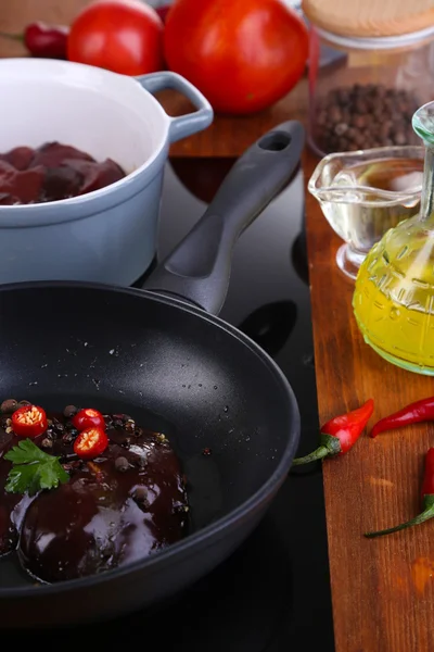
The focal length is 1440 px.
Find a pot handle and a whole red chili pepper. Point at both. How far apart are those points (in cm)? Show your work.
Pot handle: at (228, 221), depth ≈ 87.8 cm
Whole red chili pepper: at (340, 434), depth ≈ 80.2 cm
Difference in the image plane ≈ 13.8 cm
Depth difference = 87.8 − 80.2 = 7.6 cm
Total distance = √(difference in the image plane² + depth difference²) = √(13.8² + 7.6²) = 15.8 cm
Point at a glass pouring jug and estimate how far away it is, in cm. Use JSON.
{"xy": [367, 196], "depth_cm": 90.5}
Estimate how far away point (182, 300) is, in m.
0.823
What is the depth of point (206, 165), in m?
1.047
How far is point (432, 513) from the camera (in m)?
0.759
